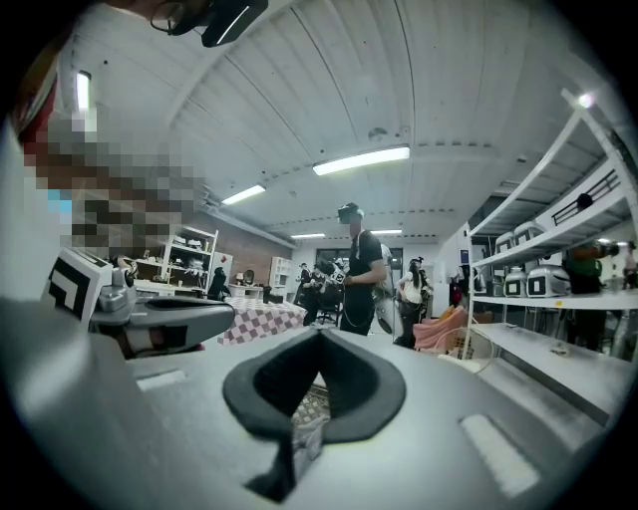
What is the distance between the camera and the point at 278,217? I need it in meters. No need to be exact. 4.31
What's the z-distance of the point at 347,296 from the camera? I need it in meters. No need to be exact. 1.06
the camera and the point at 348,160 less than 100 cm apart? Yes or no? No
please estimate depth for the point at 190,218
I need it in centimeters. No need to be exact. 296
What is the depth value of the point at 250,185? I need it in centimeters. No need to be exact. 275
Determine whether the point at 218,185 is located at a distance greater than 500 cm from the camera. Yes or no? No
